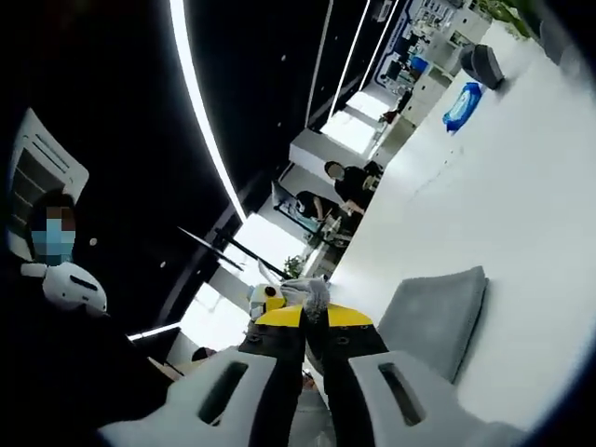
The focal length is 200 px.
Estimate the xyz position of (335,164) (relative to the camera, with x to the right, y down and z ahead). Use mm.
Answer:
(320, -638, 2312)

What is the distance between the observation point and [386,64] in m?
4.70

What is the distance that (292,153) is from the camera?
4988mm

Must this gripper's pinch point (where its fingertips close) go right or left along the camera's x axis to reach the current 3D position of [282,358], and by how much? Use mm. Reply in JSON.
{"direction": "left", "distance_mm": 21}

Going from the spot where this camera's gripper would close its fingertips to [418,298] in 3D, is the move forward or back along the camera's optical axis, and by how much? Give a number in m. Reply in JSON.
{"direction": "forward", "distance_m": 0.125}

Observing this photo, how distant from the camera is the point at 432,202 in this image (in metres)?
0.39

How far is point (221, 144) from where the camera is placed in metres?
2.81

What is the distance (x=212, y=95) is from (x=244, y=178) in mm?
2219

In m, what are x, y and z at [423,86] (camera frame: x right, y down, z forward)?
(1.469, -1.689, 1.798)

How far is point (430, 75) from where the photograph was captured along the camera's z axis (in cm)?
163.3

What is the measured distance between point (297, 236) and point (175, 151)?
3.61m

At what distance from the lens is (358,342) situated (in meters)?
0.07

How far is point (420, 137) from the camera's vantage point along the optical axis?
751 mm

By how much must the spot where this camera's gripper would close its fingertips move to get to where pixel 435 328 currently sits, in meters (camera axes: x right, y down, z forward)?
(0.146, 0.083, 0.051)

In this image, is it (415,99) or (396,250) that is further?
(415,99)

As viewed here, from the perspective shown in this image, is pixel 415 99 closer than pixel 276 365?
No

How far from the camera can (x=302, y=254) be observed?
183.48 inches

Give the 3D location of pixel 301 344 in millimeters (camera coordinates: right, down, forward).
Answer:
(-3, 53, 69)

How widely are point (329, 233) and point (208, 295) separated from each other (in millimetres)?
3838

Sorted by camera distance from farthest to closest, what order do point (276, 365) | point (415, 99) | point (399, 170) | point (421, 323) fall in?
point (415, 99) > point (399, 170) > point (421, 323) > point (276, 365)

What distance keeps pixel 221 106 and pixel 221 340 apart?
16.762 feet

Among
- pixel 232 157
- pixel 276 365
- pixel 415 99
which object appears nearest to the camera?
pixel 276 365

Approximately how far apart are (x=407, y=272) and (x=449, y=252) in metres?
0.11

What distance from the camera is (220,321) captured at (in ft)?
13.51

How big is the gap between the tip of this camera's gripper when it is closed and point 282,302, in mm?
144

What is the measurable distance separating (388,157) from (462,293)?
136.07 inches

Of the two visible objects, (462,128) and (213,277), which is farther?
(213,277)
